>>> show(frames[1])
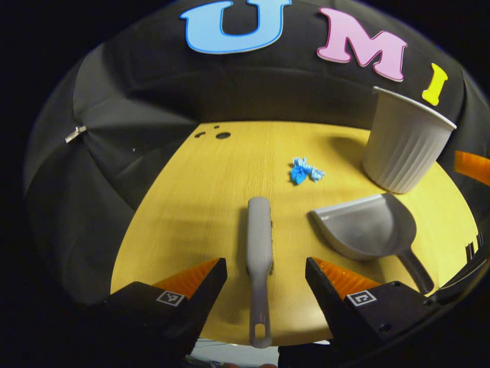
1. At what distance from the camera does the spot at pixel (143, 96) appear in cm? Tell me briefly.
It's 43.2 centimetres away.
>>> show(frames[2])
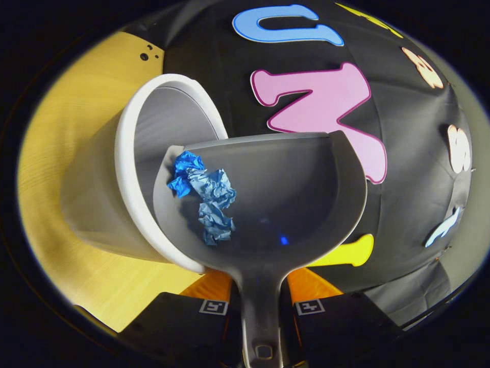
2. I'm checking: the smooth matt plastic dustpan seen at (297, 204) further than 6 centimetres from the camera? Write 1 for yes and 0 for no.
1
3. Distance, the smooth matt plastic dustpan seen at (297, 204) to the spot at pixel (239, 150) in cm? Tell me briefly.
8.9 centimetres
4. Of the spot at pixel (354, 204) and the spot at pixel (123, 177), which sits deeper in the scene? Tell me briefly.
I think the spot at pixel (354, 204).
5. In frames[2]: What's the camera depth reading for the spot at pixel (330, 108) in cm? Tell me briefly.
Depth: 31.4 centimetres.
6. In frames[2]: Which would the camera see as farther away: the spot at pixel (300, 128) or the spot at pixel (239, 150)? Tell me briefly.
I think the spot at pixel (300, 128).
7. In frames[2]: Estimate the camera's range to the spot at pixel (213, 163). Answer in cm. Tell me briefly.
Maybe 17.5 centimetres.
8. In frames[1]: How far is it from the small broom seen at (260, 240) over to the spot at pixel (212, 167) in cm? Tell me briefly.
It comes to 28.5 centimetres.
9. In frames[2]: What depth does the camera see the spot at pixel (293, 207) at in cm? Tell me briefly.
I'd say 14.8 centimetres.
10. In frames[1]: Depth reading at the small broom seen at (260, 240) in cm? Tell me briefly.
Looks like 20.4 centimetres.
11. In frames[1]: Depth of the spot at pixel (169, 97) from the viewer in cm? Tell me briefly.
Roughly 47.0 centimetres.
